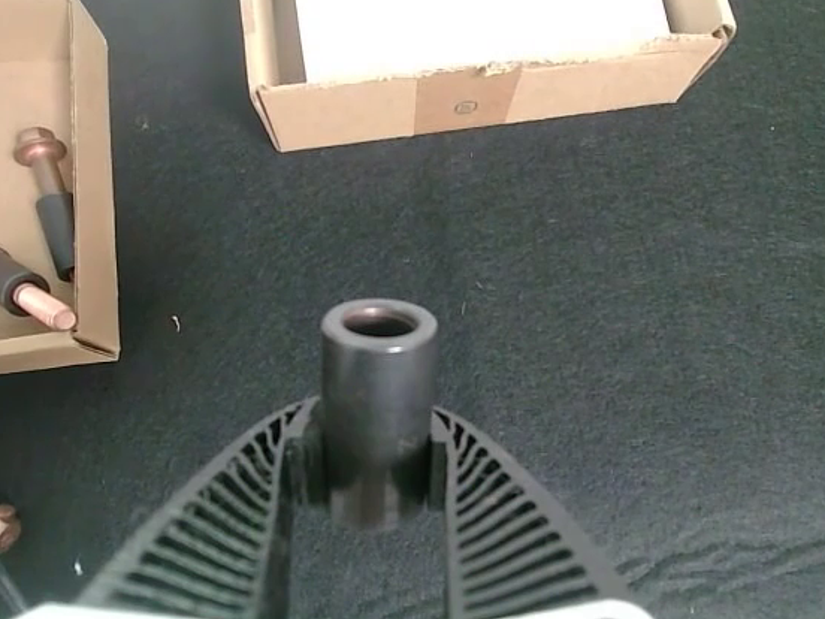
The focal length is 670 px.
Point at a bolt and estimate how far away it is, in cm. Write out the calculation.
Position in the image: (38, 150)
Opposite edges: (40, 127), (40, 190)
Size in pixels = 190 − 127 = 63 px
Physical size ≈ 2.7 cm
Distance = focal length × physical size ÷ size in pixels = 670 × 2.7 ÷ 63 = 28.7 cm
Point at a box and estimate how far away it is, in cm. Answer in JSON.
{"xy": [8, 57], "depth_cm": 30.2}
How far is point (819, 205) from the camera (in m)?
0.29
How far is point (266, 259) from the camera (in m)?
0.29
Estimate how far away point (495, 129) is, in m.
0.30
